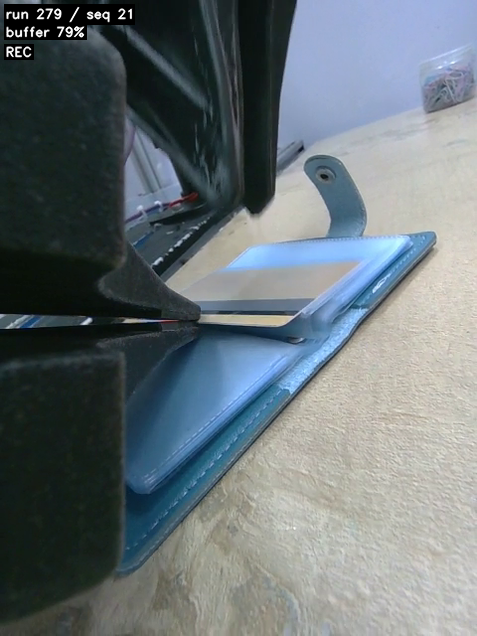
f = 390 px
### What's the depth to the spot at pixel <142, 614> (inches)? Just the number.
2.8

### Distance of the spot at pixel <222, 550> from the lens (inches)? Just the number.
3.1

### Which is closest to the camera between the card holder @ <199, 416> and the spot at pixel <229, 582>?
spot at pixel <229, 582>

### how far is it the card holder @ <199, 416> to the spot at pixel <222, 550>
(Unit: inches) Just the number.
1.4

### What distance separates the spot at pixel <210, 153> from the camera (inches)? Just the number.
5.5

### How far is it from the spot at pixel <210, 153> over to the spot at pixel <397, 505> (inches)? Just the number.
4.8

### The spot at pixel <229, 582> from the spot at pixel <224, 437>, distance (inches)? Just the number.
1.4

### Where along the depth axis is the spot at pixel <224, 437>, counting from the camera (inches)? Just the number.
4.0

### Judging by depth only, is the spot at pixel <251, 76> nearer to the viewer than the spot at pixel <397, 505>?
nope

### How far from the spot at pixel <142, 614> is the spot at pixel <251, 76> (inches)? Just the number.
6.6

